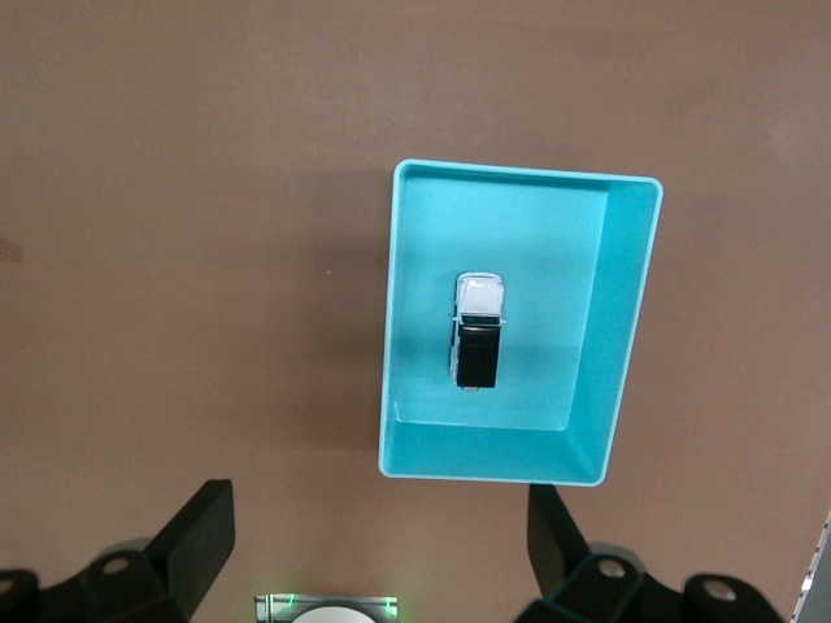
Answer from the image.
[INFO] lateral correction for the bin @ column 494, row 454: right
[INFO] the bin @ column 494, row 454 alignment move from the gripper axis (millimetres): 100 to the right, then 148 down
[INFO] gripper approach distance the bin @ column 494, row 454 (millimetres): 392
